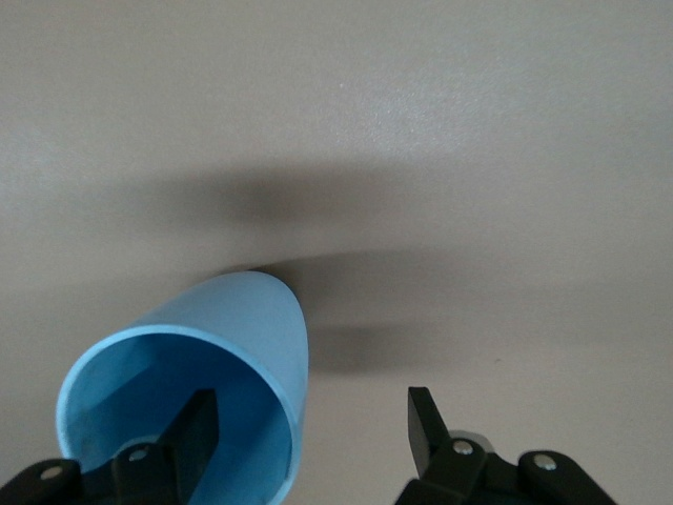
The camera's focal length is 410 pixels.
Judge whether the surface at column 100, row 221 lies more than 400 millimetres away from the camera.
Nope
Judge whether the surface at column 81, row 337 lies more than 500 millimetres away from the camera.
Nope
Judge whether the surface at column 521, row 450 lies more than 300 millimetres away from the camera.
Nope
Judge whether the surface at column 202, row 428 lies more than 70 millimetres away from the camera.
Yep
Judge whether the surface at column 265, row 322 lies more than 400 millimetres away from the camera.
Nope
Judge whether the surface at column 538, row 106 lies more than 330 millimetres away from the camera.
Nope
